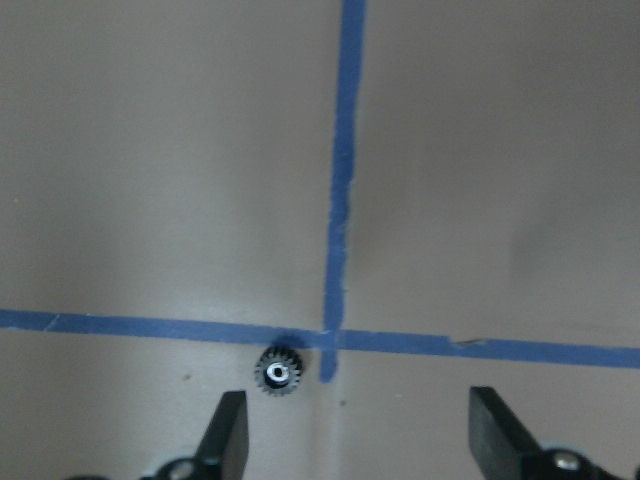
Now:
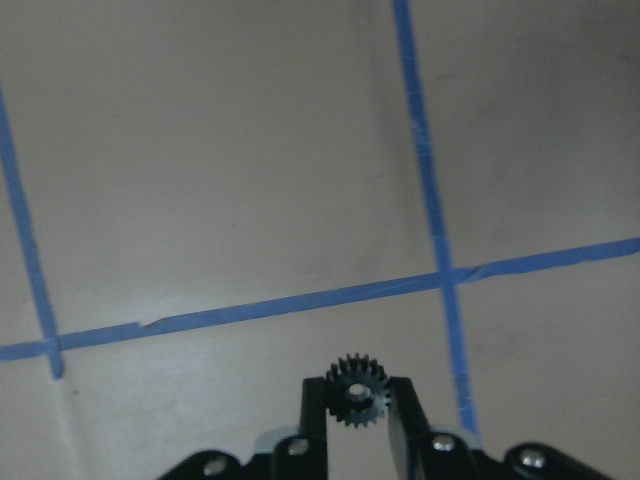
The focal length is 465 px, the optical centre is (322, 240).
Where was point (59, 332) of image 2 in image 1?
[344, 326]
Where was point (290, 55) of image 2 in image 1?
out of view
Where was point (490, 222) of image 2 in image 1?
out of view
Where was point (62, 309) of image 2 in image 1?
[356, 299]
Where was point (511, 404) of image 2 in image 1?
out of view
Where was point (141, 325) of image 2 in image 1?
[449, 341]
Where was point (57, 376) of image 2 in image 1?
[326, 378]
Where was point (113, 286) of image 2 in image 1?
[429, 285]
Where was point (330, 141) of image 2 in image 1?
out of view
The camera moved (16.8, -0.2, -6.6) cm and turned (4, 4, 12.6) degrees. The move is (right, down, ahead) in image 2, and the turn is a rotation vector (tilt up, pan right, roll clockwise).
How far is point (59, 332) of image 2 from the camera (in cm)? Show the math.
In image 1: (344, 326)
Lens distortion: small
With the camera's turn undone = (344, 326) rotated by (-4, -4, -12.6) degrees = (334, 356)
Parallax in x = 334 - 59 = 275 px
Pixels from centre = 334 - 322 = 12 px
Depth = (focal length * move right - pixels from centre * move ahead) / parallax = (465 * 16.8 - 12 * (-6.6)) / 275 = (7812 - (-79.2)) / 275 = 7891.2 / 275 = 28.7 cm
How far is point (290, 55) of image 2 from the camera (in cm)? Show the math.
In image 1: out of view, so can't triangulate
Estimated depth: about 27.4 cm
